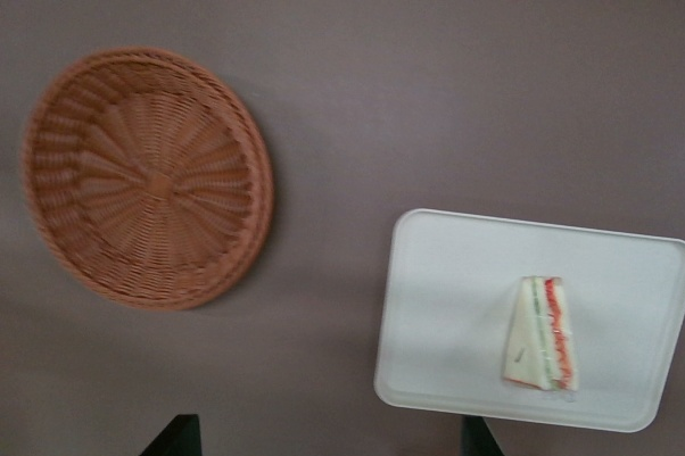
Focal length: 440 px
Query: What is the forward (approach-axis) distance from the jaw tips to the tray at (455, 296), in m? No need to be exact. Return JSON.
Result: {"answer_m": 0.40}
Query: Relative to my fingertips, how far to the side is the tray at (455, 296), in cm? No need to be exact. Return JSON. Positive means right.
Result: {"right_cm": 13}
